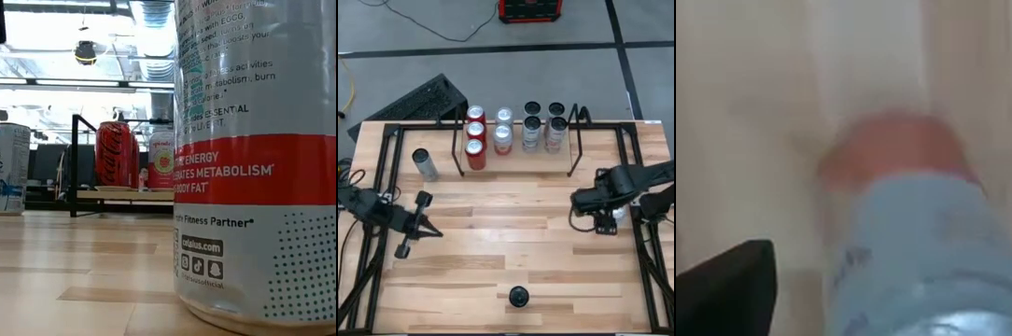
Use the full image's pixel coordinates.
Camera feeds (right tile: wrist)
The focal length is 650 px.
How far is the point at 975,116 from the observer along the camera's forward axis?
0.290 metres

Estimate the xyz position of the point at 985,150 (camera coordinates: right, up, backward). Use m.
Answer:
(0.066, 0.008, -0.297)

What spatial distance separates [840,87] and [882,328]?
137 mm

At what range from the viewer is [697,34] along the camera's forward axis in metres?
0.270

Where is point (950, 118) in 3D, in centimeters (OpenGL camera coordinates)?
(4.9, 2.2, -29.0)

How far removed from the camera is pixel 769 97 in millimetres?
282

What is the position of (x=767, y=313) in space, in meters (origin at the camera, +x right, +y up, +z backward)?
(-0.012, -0.023, -0.105)

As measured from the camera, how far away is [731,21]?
0.268 metres

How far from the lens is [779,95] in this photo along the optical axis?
0.924ft

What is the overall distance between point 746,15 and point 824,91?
0.044 m

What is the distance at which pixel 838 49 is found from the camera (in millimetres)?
275

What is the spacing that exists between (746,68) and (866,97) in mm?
52

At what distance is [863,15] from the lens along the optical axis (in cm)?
26.9

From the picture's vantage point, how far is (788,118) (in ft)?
0.939

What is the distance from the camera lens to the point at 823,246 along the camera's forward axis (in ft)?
1.024
